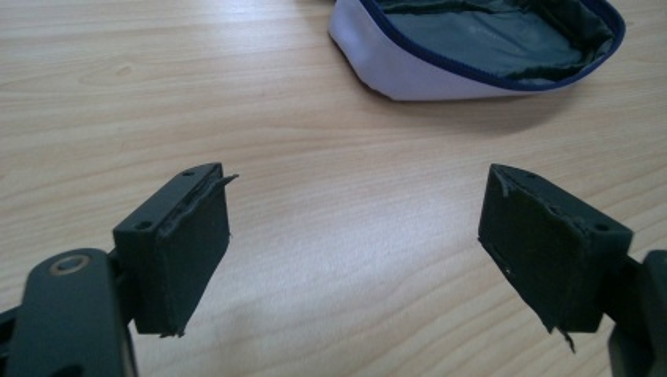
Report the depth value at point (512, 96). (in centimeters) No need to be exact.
Approximately 26 centimeters
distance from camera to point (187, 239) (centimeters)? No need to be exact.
Approximately 8 centimeters
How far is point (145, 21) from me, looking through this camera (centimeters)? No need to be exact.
Approximately 23 centimeters
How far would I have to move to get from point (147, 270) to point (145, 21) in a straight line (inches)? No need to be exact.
Approximately 9 inches
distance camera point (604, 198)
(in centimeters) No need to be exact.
Approximately 22 centimeters
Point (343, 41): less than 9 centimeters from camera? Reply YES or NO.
NO
